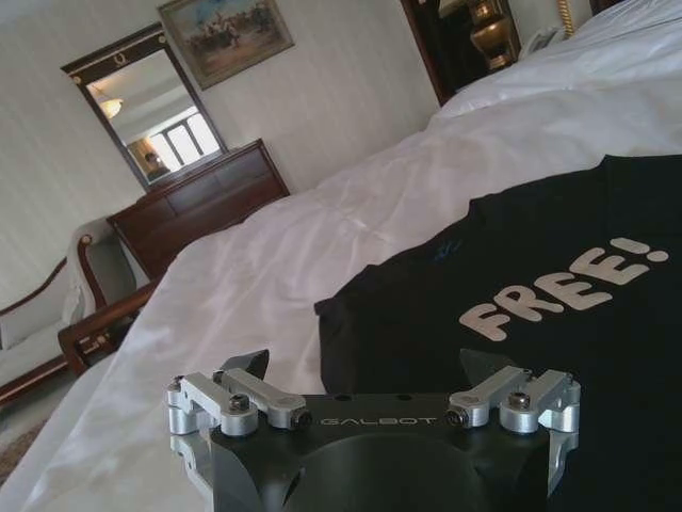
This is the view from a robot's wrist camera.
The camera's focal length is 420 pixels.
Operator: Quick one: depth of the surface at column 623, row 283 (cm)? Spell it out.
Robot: Thirty-two centimetres
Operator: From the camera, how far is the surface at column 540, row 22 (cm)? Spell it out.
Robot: Two hundred twenty-two centimetres
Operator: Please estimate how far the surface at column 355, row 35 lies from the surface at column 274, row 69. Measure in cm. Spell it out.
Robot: Seventy-one centimetres
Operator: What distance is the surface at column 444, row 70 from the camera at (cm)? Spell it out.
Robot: Three hundred thirty-eight centimetres
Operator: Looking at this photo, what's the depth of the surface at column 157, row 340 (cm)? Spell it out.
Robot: Sixty-six centimetres
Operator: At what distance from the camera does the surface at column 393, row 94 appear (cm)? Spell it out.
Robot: Three hundred forty-nine centimetres
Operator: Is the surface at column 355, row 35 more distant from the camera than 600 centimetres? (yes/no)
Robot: No
